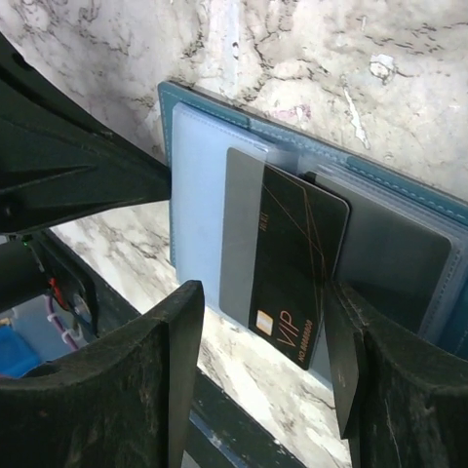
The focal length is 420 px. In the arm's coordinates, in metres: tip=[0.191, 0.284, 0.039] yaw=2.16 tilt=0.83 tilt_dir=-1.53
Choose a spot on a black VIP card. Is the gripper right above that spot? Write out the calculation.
Black VIP card: at (292, 262)
Going straight down, the gripper lands at: (296, 270)
Gap right in the picture ≈ -0.002 m
Gap up in the picture ≈ 0.002 m
Picture right, in the arm's axes = (cos(yaw), sin(yaw)) = (cos(2.16), sin(2.16)) = (-0.556, 0.831)
Picture up, in the arm's axes = (-sin(yaw), cos(yaw)) = (-0.831, -0.556)
Move = gap right · picture right + gap up · picture up = -0.002 · (-0.556, 0.831) + 0.002 · (-0.831, -0.556) = (-0.001, -0.003) m
New position = tip + move = (0.191, 0.284) + (-0.001, -0.003) = (0.190, 0.281) m
Distance to move = √((-0.001)² + (-0.003)²) = 0.003 m
Lined up (within 0.02 m)? 0.003 < 0.02, so yes
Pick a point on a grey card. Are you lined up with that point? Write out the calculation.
Grey card: at (240, 229)
Going straight down, the gripper lands at: (296, 270)
Gap right in the picture ≈ -0.030 m
Gap up in the picture ≈ 0.007 m
Picture right, in the arm's axes = (cos(yaw), sin(yaw)) = (cos(2.16), sin(2.16)) = (-0.556, 0.831)
Picture up, in the arm's axes = (-sin(yaw), cos(yaw)) = (-0.831, -0.556)
Move = gap right · picture right + gap up · picture up = -0.030 · (-0.556, 0.831) + 0.007 · (-0.831, -0.556) = (0.011, -0.029) m
New position = tip + move = (0.191, 0.284) + (0.011, -0.029) = (0.202, 0.255) m
Distance to move = √(0.011² + (-0.029)²) = 0.031 m
Lined up (within 0.02 m)? 0.031 ≥ 0.02, so no
